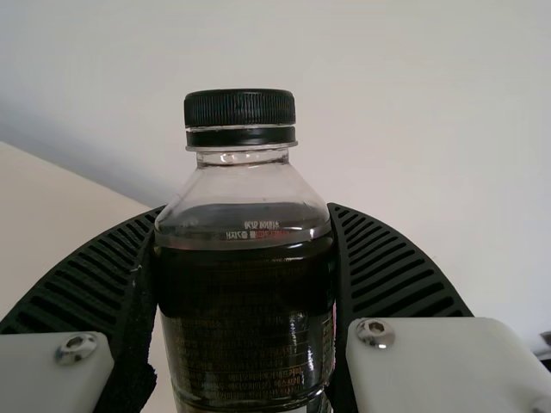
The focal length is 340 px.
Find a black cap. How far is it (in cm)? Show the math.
Pixel: (222, 107)
Opposite edges: (239, 89), (240, 144)
Span in the image = √((240 − 239)² + (144 − 89)²) = 55 px
Physical span ≈ 1.6 cm
Distance from the camera = focal length × physical span / span in the image = 340 × 1.6 / 55 = 9.9 cm
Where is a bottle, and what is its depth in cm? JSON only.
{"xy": [244, 254], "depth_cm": 9.0}
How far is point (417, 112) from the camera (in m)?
0.59
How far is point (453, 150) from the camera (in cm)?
64.3
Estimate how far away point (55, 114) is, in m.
0.51
